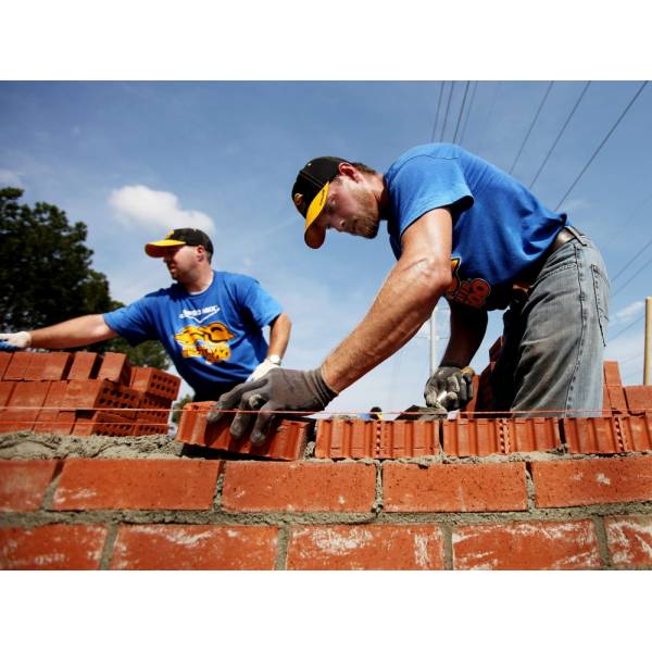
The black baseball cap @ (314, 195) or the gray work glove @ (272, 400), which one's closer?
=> the gray work glove
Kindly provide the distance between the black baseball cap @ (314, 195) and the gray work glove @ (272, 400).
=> 19.9 in
